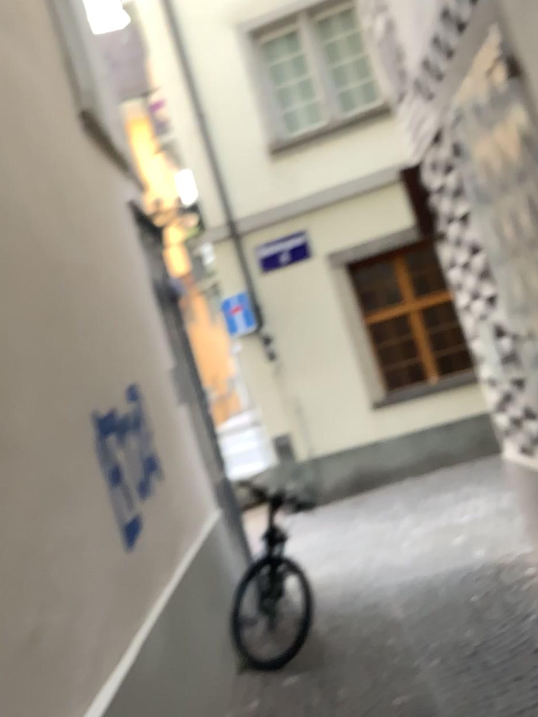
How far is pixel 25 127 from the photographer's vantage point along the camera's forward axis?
4.40 meters

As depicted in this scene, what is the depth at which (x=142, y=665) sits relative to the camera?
342cm

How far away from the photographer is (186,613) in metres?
4.71

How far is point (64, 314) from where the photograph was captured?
400 centimetres

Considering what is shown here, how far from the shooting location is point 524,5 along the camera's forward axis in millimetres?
3508

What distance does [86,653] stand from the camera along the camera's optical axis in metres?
2.89

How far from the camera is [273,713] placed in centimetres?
464

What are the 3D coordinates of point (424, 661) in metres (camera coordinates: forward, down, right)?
(4.88, 1.55, 0.80)

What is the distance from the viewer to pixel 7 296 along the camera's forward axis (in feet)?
10.3

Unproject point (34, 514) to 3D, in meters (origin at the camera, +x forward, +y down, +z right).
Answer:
(2.75, 0.46, -0.69)

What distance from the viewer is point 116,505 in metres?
4.07
